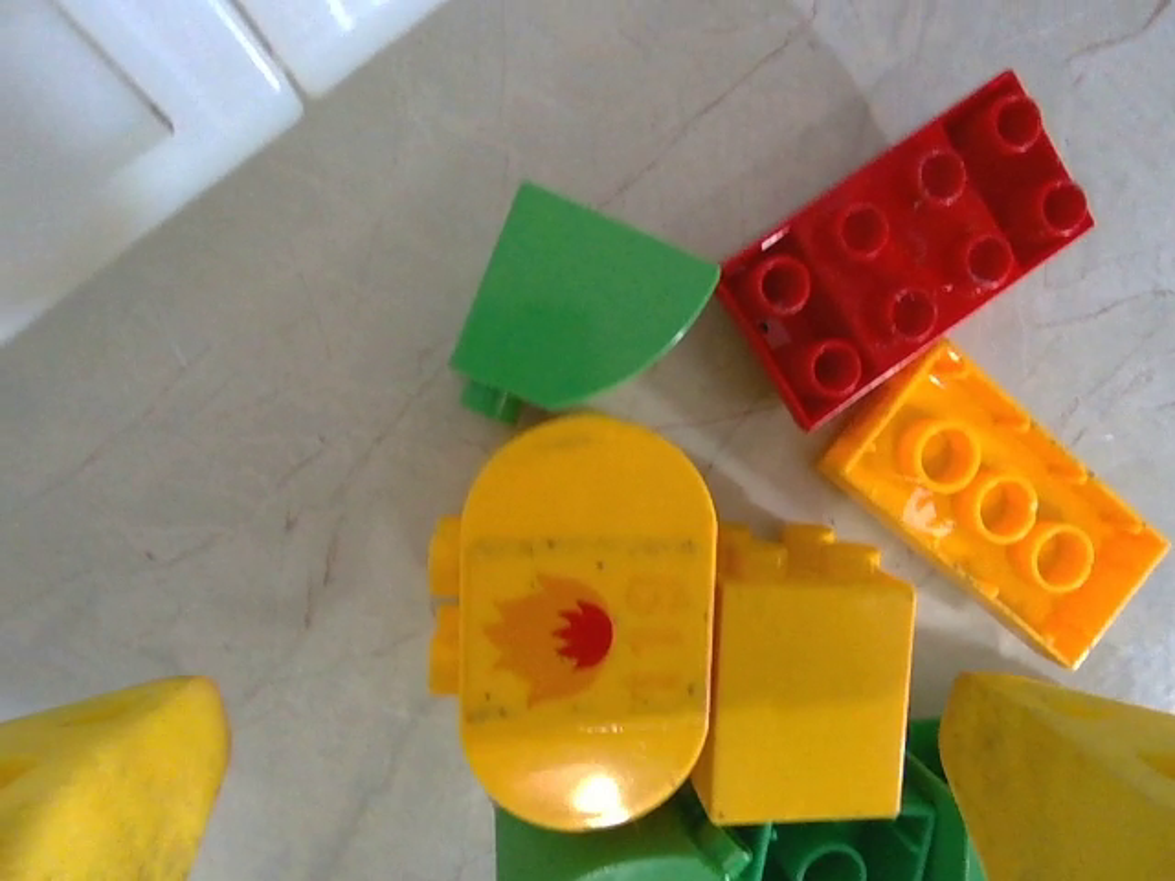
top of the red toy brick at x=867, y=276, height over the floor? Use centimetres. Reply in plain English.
Measured up from the floor, the highest point of the red toy brick at x=867, y=276 is at 2.4 centimetres.

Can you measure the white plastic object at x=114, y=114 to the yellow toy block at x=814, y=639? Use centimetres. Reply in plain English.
Taking depth into account, the white plastic object at x=114, y=114 and the yellow toy block at x=814, y=639 are 12.0 centimetres apart.

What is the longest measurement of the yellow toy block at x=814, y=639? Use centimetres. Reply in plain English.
Lengthwise, the yellow toy block at x=814, y=639 comes in at around 4.7 centimetres.

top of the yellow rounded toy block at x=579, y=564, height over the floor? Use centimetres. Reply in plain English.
The top of the yellow rounded toy block at x=579, y=564 is 3.2 centimetres above the floor.

